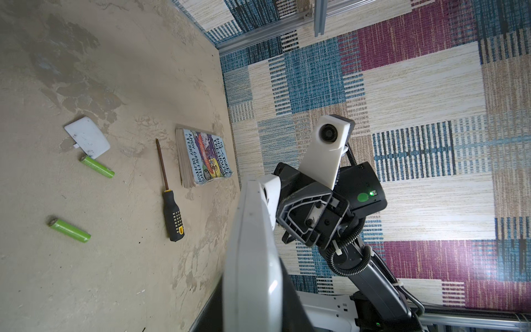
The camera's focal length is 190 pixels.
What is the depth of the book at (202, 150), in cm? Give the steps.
Real span ≈ 12.4 cm
Opposite edges: (199, 131), (207, 181)
Span in pixels = √((207 − 199)² + (181 − 131)²) = 51 px
Distance = focal length × real span / span in pixels = 190 × 12.4 / 51 = 46.2 cm
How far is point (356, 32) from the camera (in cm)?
63.0
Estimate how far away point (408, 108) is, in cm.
60.0
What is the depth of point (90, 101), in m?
0.266
